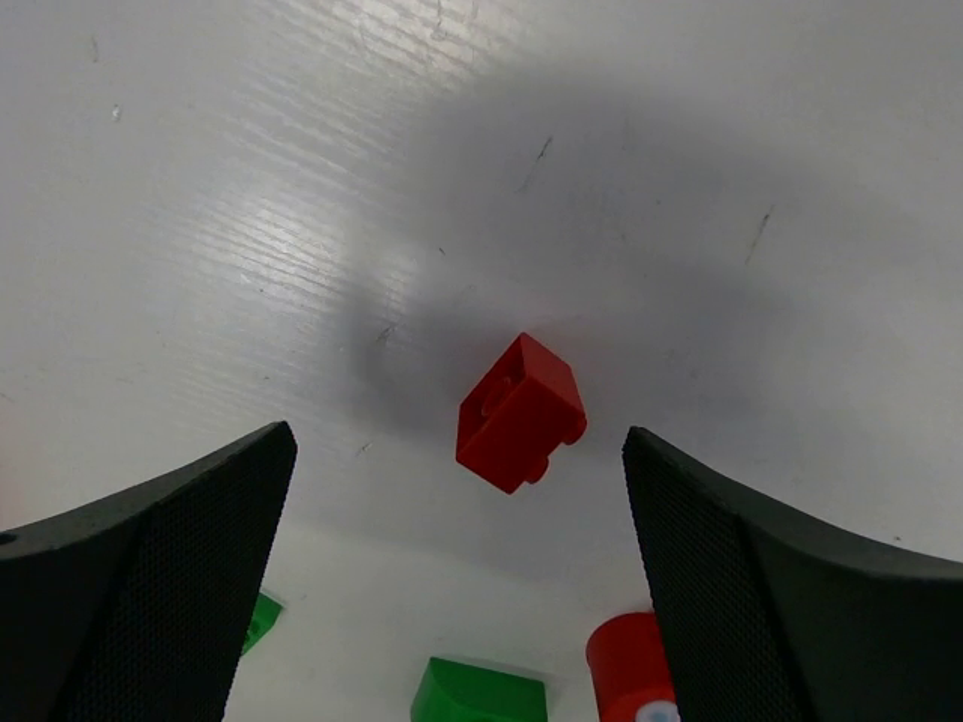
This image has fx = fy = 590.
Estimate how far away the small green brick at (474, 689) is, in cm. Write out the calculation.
True size ≈ 4.9 cm
Endpoints: (419, 689), (543, 689)
Size in the image = 543 − 419 = 124 px
Distance from the camera = focal length × true size / size in the image = 590 × 4.9 / 124 = 23.3 cm
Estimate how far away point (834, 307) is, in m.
0.17
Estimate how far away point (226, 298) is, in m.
0.17
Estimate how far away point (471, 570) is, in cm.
21.0
